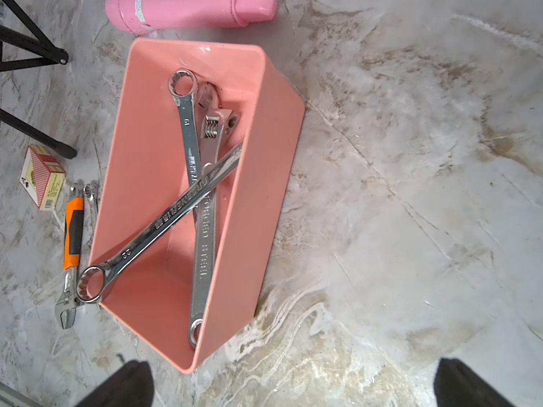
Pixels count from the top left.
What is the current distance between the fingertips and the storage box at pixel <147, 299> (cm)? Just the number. 26
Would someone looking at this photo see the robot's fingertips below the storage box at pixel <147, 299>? yes
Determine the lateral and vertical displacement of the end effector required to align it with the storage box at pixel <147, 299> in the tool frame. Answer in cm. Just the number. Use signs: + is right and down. [-15, 13]
